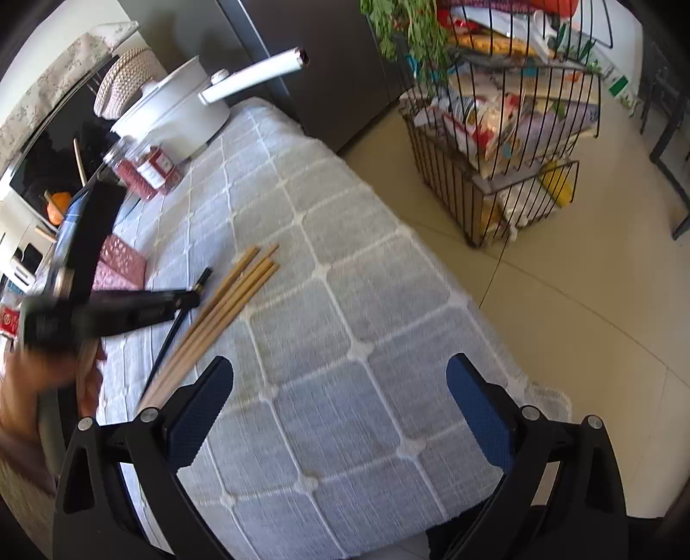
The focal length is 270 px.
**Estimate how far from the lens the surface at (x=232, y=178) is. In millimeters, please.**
333 mm

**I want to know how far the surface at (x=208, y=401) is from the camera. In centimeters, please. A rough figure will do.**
8 cm

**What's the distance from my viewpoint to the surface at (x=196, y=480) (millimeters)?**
155 mm

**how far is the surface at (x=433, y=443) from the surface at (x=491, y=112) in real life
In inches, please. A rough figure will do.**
14 in

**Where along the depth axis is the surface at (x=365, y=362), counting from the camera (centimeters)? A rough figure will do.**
17 cm

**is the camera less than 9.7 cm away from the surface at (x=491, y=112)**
no

